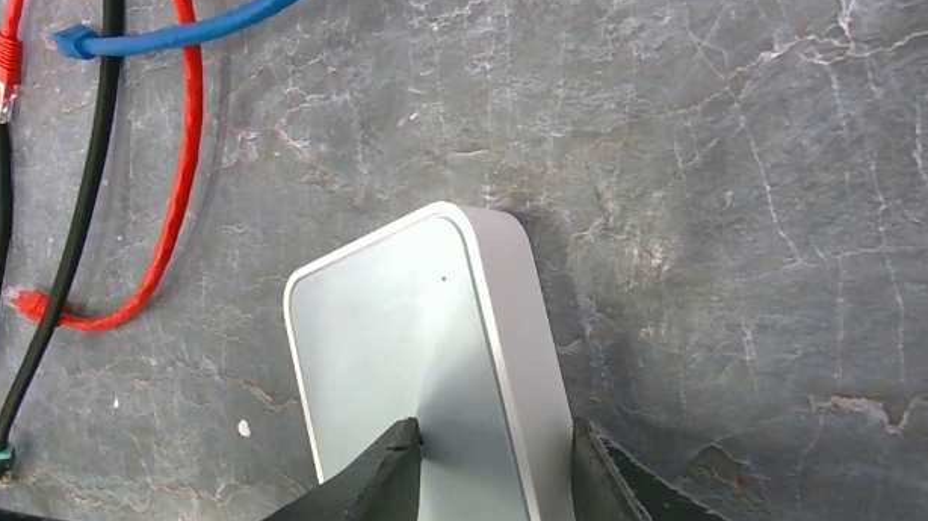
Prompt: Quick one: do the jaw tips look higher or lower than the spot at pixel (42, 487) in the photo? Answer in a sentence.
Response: In the photo, the jaw tips appear higher than the spot at pixel (42, 487).

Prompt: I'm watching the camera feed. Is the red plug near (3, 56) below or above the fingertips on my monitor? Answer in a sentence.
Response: In the 2D image, the red plug near (3, 56) is above the fingertips.

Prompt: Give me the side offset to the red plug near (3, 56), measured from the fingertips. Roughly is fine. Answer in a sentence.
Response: The arm's lateral step to align the jaws with the red plug near (3, 56) is 9 inches to the left.

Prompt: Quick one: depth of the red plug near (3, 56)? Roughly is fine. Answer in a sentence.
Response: In camera coordinates, the red plug near (3, 56) has a depth of 12 inches.

